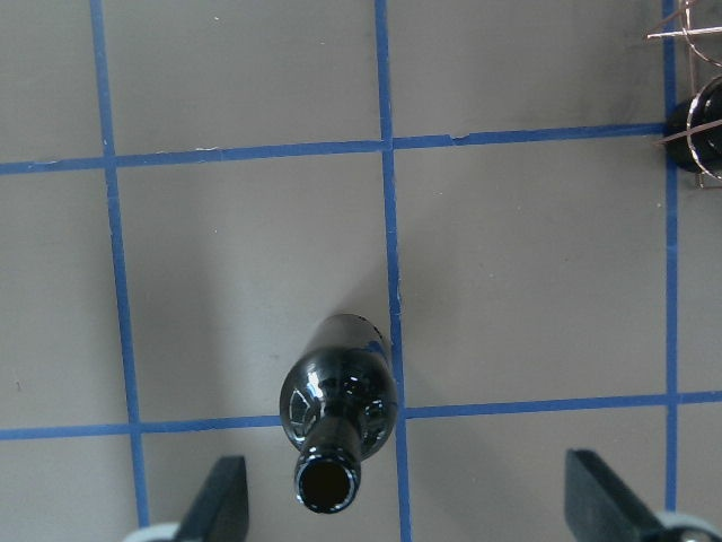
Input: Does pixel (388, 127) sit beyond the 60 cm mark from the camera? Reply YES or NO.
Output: NO
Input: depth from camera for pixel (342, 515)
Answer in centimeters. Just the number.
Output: 47.8
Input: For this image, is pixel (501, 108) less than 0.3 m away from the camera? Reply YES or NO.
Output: NO
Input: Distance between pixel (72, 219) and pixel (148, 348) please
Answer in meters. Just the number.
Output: 0.131
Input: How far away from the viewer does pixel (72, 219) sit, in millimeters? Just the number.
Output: 456
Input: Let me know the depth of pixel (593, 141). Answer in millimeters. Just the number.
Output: 447
